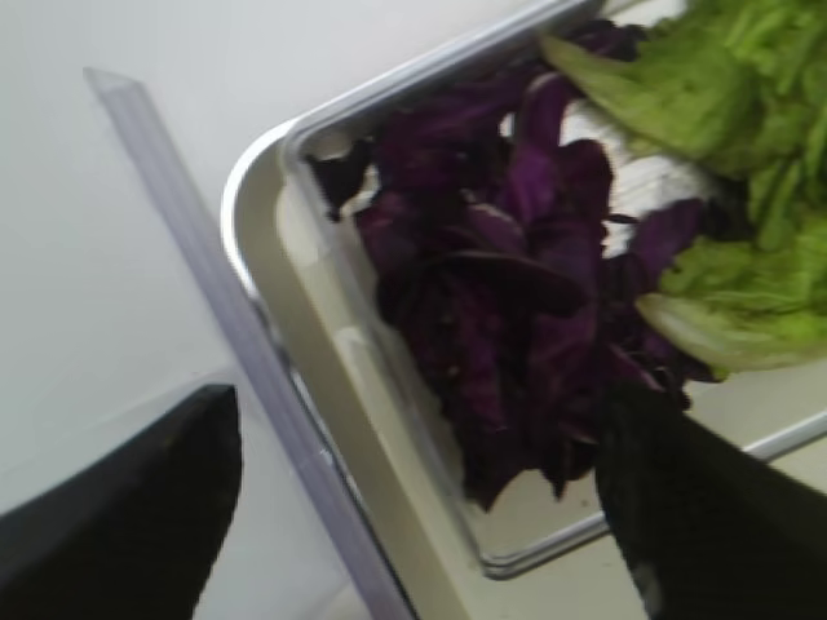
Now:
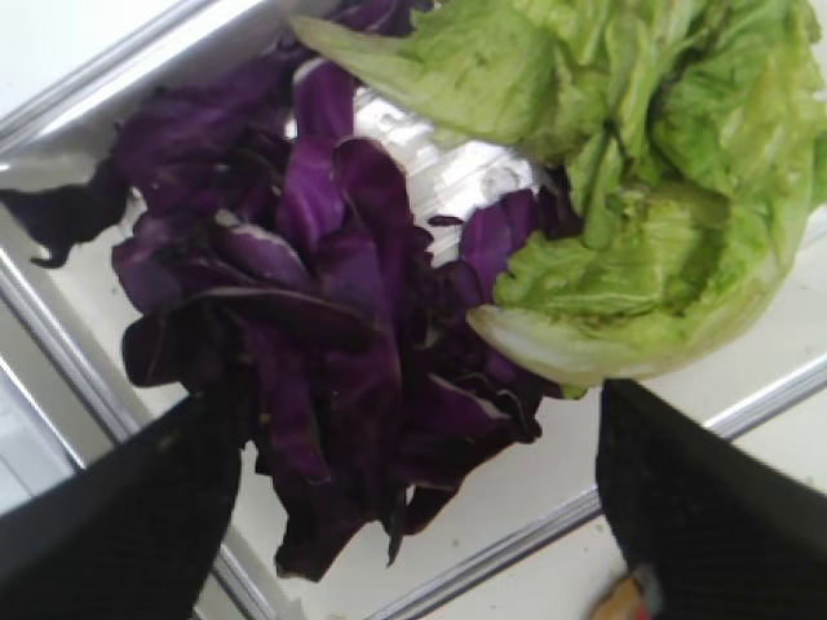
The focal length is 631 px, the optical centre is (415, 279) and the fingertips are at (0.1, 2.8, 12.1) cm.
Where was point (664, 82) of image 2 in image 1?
out of view
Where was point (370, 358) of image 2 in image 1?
[572, 322]
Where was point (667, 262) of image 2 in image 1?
[814, 271]
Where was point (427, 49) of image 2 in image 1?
[646, 73]
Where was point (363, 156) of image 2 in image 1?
[584, 155]
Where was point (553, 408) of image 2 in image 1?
[694, 389]
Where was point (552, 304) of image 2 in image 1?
[710, 297]
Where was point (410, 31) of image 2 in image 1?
[634, 57]
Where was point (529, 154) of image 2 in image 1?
[712, 168]
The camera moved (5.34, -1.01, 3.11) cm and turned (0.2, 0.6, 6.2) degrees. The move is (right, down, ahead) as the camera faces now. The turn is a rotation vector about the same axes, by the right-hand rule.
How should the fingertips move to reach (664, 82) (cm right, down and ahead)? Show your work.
Match in image 1: out of view, so can't triangulate
Depth by eye ≈ 14.6 cm
Right of the camera = (x − centre x) × depth ÷ focal length = (664 − 415) × 14.6 ÷ 631 = 5.8 cm
Down from the camera = (y − centre y) × depth ÷ focal length = (82 − 279) × 14.6 ÷ 631 = -4.6 cm
Offset = (right, down, depth) − fingertips = (5.8, -4.6, 14.6) − (0.1, 2.8, 12.1) = (5.7, -7.4, 2.5) cm
Would closing now pinch that exact spot? no
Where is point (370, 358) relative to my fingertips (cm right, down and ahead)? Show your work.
Match in image 1: (572, 322)
Lens distortion: small
Without the rotation = (572, 322) rotated by (-0.2, -0.6, -6.2) degrees = (569, 307)
Shift in x = 569 − 370 = 199 px
Pixels from centre = 569 − 415 = 154 px
Depth = (focal length × move right − pixels from centre × move ahead) ÷ shift = (631 × 5.34 − 154 × 3.11) ÷ 199 = (3369.54 − 478.94) ÷ 199 = 2890.6 ÷ 199 = 14.5 cm
Right of the camera = (x − centre x) × depth ÷ focal length = (370 − 415) × 14.5 ÷ 631 = -1.0 cm
Down from the camera = (y − centre y) × depth ÷ focal length = (358 − 279) × 14.5 ÷ 631 = 1.8 cm
Offset = (right, down, depth) − fingertips = (-1.0, 1.8, 14.5) − (0.1, 2.8, 12.1) = (-1.1, -1.0, 2.4) cm
Would closing now pinch that exact spot? no
